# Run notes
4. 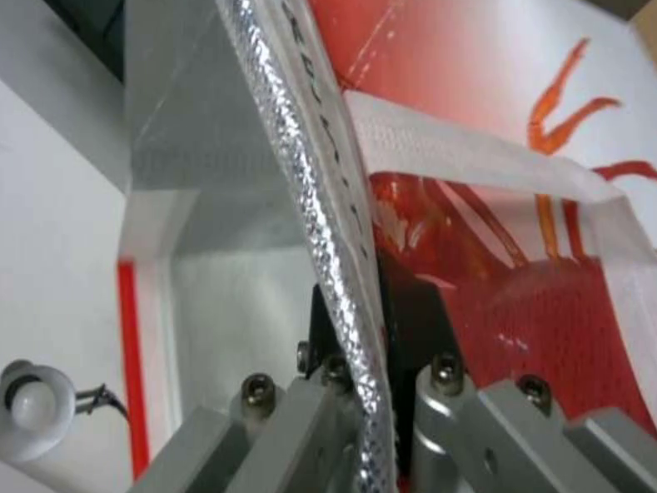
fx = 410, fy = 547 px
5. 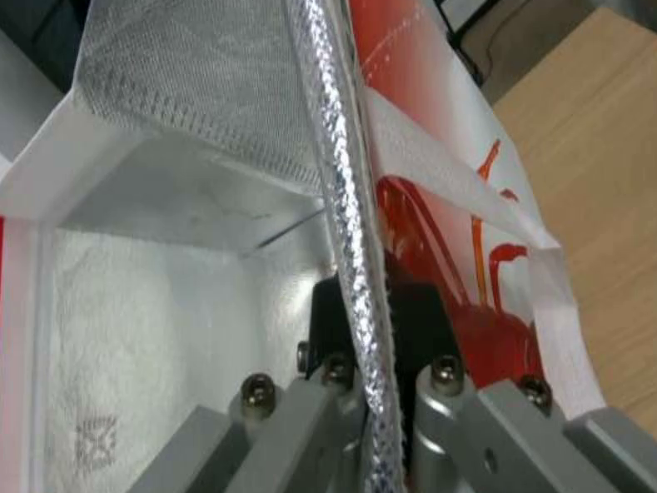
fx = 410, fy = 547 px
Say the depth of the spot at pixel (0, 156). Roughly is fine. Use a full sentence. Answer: In camera coordinates, the spot at pixel (0, 156) has a depth of 710 millimeters.
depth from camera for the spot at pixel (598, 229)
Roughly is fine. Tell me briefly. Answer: The spot at pixel (598, 229) sits 417 millimeters from the camera.
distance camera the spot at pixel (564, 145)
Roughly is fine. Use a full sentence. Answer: From where the picture was taken, the spot at pixel (564, 145) is about 510 millimeters away.
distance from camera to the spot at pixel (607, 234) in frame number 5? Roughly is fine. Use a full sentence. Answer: From the lens, the spot at pixel (607, 234) in frame number 5 is about 407 millimeters away.
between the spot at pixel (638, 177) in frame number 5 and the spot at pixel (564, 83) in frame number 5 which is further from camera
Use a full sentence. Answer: Of the spot at pixel (638, 177) in frame number 5 and the spot at pixel (564, 83) in frame number 5, the one with the larger depth is the spot at pixel (564, 83) in frame number 5.
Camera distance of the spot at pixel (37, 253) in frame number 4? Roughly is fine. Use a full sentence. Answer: The spot at pixel (37, 253) in frame number 4 sits 835 millimeters from the camera.
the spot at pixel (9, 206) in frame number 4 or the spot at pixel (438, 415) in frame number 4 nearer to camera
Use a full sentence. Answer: Between the spot at pixel (9, 206) in frame number 4 and the spot at pixel (438, 415) in frame number 4, the lens is nearest to the spot at pixel (438, 415) in frame number 4.
